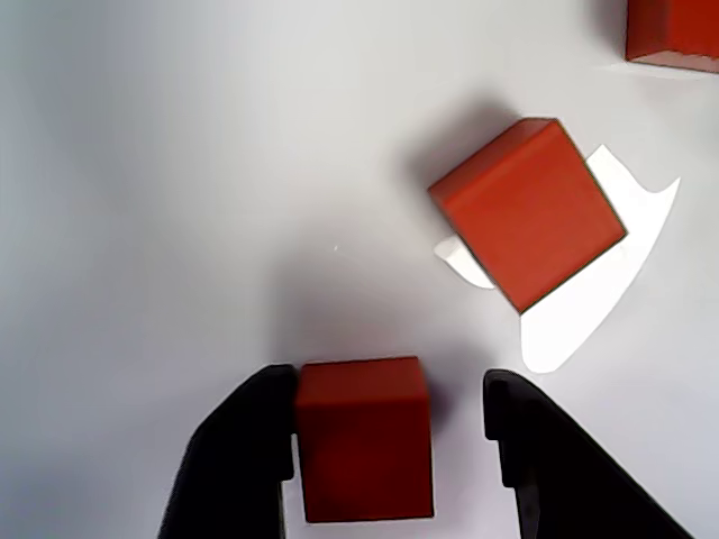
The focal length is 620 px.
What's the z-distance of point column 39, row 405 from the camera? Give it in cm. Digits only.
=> 11.1
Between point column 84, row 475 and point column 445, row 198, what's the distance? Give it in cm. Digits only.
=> 10.0
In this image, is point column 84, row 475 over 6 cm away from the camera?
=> Yes.
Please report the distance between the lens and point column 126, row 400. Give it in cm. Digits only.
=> 11.5
